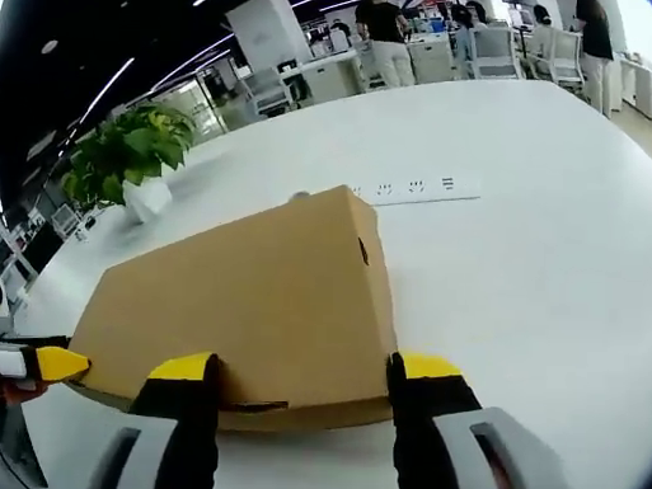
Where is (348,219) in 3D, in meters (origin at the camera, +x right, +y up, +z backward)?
(0.014, 0.015, -0.161)

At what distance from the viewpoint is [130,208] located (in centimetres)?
53.8

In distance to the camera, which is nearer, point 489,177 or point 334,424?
point 334,424

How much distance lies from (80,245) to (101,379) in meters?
1.062

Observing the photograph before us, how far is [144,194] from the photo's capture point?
54.1 cm

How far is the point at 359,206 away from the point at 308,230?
0.139ft

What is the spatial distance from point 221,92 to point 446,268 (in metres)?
6.201

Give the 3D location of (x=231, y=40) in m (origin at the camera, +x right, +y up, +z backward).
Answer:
(-1.863, 4.289, -4.132)

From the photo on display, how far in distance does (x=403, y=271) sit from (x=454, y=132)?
0.309 m

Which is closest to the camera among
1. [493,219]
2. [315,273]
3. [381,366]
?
[381,366]

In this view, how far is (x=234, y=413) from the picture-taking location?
9.5 centimetres

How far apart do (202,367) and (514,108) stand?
0.652m

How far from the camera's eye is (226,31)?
3996 millimetres

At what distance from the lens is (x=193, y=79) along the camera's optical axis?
461.7 cm

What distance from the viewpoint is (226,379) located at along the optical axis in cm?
10.3

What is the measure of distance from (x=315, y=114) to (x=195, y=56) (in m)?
5.884

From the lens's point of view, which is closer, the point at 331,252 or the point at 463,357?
the point at 331,252

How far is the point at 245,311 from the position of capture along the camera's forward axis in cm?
13.0

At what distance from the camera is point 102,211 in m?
1.015

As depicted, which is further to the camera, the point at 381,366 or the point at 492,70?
the point at 492,70

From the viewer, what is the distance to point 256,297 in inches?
5.32

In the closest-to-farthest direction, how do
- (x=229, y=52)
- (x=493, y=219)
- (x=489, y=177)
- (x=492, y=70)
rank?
(x=493, y=219) → (x=489, y=177) → (x=492, y=70) → (x=229, y=52)

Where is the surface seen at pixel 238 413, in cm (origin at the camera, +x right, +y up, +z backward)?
(-3.6, -7.3, -9.4)
